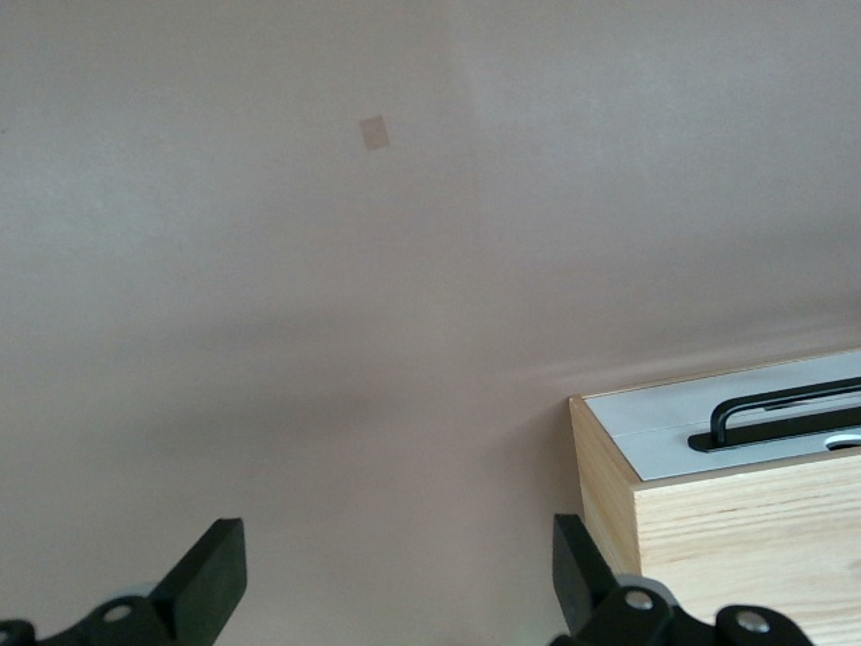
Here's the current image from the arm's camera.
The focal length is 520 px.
How far in front of the tool tip does the handle sit along the gripper's axis, ignoring sideways offset?
[A] 9 cm [B] 14 cm [C] 24 cm
-> [C]
Relative to my fingertips, how far to the side is the handle?
[A] right 33 cm [B] left 33 cm
-> [A]
